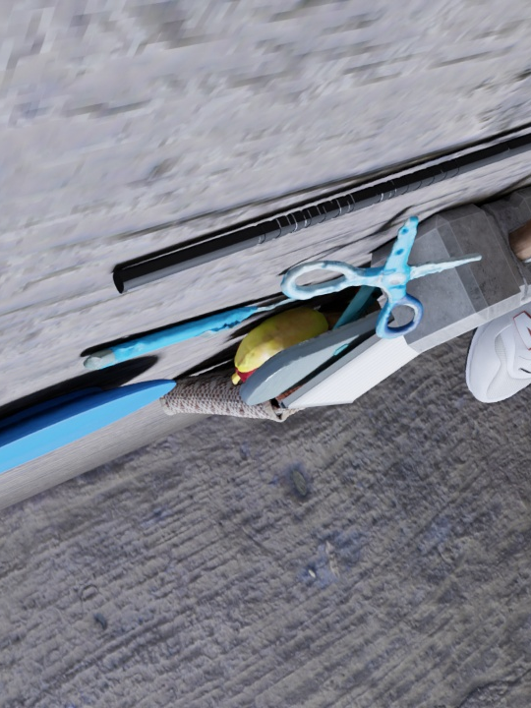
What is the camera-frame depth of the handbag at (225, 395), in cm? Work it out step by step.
Edge pixels: (160, 403), (296, 410)
True size across the view ≈ 14.2 cm
Size in the image = sqrt((296 - 160)^2 + (410 - 403)^2) = 136 px
Focal length ≈ 900 px
Depth = focal length * true size / size in the image = 900 * 14.2 / 136 = 94.0 cm
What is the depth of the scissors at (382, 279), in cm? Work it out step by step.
Edge pixels: (280, 285), (481, 258)
True size across the view ≈ 13.5 cm
Size in the image = sqrt((481 - 280)^2 + (285 - 258)^2) = 203 px
Depth = focal length * true size / size in the image = 900 * 13.5 / 203 = 59.9 cm
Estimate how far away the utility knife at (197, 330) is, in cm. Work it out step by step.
Edge pixels: (83, 363), (288, 299)
True size across the view ≈ 14.4 cm
Size in the image = sqrt((288 - 83)^2 + (363 - 299)^2) = 215 px
Depth = focal length * true size / size in the image = 900 * 14.4 / 215 = 60.3 cm
